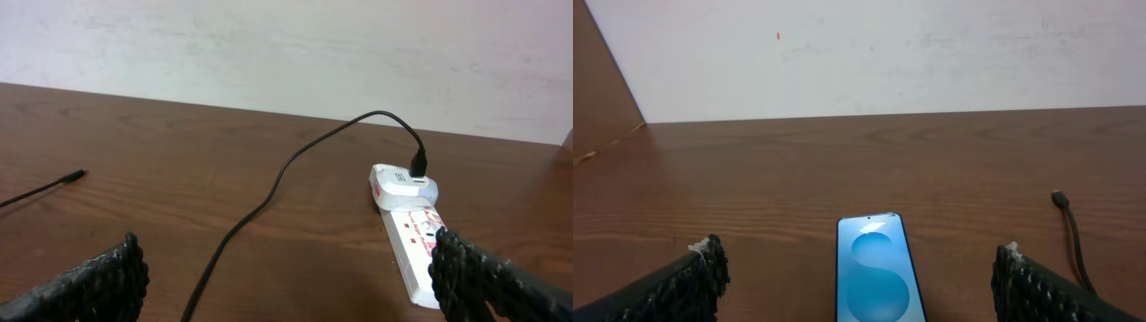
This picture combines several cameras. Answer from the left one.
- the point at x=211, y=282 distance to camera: 10.5 inches
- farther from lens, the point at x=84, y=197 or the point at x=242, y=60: the point at x=242, y=60
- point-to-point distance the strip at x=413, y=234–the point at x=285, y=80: 15.3 inches
